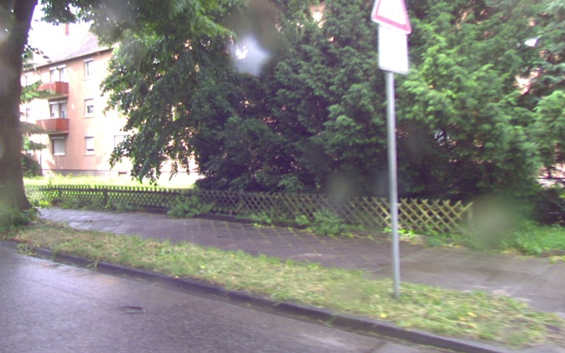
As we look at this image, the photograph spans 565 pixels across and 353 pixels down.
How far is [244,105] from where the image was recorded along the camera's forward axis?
1478 centimetres

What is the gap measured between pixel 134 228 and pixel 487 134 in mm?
7062

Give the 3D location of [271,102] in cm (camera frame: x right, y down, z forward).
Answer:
(-31, -189, 1340)

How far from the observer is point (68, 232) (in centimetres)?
960

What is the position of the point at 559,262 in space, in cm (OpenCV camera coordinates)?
(383, 116, 773)

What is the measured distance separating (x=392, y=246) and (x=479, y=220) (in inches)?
102

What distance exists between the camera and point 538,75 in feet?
33.8

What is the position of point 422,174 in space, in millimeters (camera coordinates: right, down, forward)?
(2756, -47, 10631)

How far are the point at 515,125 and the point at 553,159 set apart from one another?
5.39 feet

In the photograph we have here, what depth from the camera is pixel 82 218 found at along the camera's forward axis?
12478 millimetres

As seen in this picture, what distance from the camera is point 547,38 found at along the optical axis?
1025 cm

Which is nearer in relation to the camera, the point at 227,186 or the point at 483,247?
the point at 483,247

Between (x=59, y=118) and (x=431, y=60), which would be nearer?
(x=431, y=60)

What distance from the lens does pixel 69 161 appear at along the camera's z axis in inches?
1463

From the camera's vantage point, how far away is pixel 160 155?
16159mm

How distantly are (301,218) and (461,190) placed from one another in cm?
466

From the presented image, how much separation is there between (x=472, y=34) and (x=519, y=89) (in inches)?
60.4

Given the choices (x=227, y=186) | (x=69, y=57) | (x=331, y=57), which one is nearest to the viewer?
(x=331, y=57)

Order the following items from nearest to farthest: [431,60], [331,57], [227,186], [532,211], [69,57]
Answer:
[431,60] < [532,211] < [331,57] < [227,186] < [69,57]

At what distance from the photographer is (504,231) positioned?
32.1 ft

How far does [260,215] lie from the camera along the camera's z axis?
38.2 feet

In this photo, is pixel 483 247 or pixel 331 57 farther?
pixel 331 57

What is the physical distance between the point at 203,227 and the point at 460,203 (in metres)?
5.31
